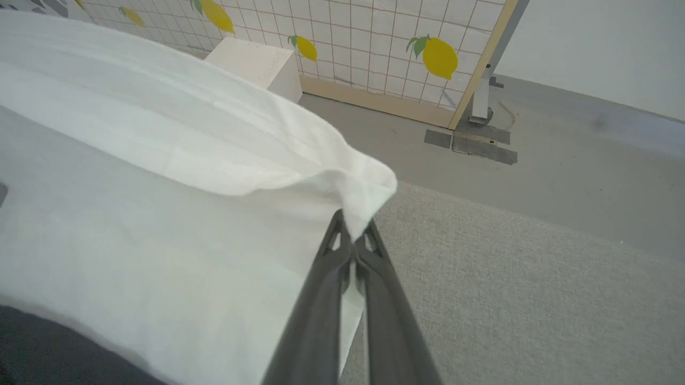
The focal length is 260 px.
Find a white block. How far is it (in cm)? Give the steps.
Pixel: (263, 63)
Opposite edges: (220, 43), (299, 79)
Apparent span = √((299 - 220)² + (79 - 43)²) = 87 px
Physical span ≈ 24.2 cm
Distance = focal length × physical span / apparent span = 260 × 24.2 / 87 = 72.3 cm
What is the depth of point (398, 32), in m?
0.570
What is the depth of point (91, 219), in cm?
23.1
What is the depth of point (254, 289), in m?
0.199
